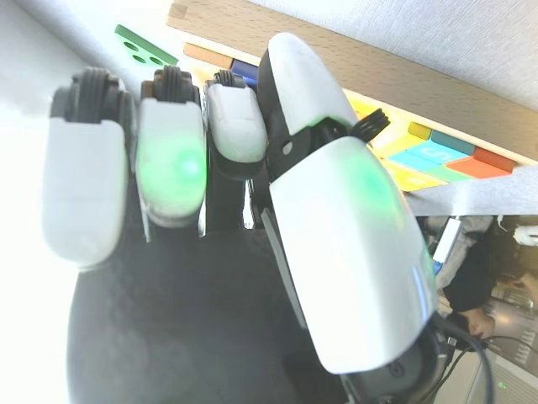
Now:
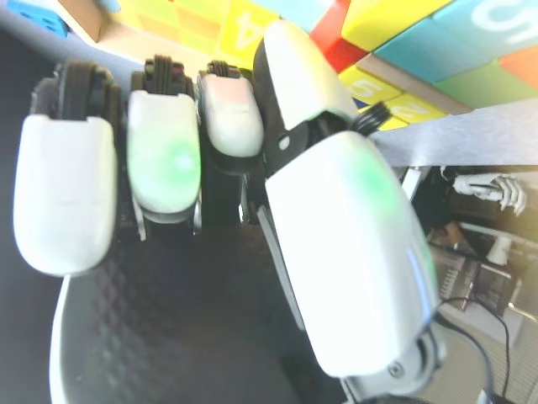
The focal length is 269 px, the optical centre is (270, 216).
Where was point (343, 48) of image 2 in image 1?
hidden
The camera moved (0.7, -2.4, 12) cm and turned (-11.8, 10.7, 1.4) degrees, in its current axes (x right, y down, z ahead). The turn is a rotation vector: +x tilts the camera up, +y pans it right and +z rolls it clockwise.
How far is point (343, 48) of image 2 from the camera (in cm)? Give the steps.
Match in image 1: hidden, so can't triangulate
Estimated depth ≈ 11.6 cm
